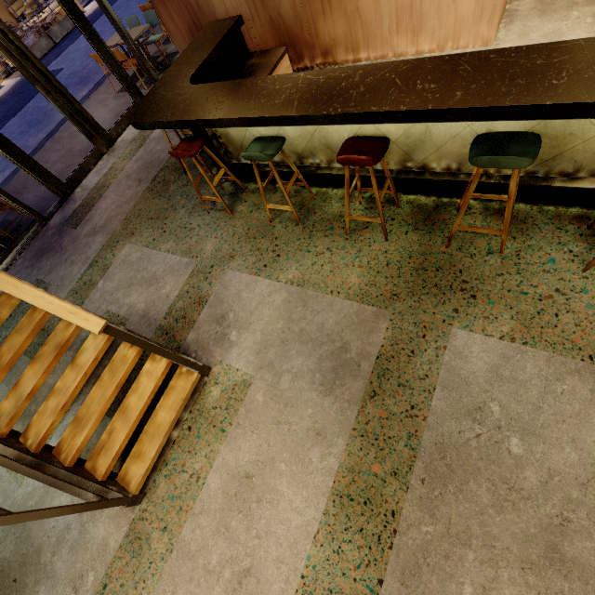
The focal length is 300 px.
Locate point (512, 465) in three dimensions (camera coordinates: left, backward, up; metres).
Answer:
(-1.42, -1.97, -1.11)

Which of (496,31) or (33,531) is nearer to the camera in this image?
(33,531)

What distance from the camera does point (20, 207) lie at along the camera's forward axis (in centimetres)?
527

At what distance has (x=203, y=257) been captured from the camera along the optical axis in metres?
3.84

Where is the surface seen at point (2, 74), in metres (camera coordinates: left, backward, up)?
(15.66, -15.78, 11.81)

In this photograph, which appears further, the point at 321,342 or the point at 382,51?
the point at 382,51

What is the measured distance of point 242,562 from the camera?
7.23ft

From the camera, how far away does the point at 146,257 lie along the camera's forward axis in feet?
13.8

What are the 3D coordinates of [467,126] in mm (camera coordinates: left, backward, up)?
(-1420, -2490, 1428)

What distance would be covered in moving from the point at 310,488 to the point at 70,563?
2.29m

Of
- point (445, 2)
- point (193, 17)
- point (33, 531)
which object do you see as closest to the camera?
point (33, 531)

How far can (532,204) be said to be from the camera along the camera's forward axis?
274 cm

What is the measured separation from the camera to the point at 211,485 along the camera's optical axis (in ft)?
8.28

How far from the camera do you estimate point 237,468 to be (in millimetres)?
2521

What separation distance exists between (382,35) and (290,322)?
442 cm

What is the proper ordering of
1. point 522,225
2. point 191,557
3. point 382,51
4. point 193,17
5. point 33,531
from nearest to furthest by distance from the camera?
point 191,557 → point 522,225 → point 33,531 → point 382,51 → point 193,17

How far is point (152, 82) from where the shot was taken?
681cm

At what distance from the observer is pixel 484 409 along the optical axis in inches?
84.8

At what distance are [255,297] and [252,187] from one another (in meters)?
1.77

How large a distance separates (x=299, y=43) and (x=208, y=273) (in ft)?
13.7

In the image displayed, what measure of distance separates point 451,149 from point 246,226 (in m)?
2.38

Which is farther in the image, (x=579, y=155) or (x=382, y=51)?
(x=382, y=51)

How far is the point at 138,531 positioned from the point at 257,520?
112 cm
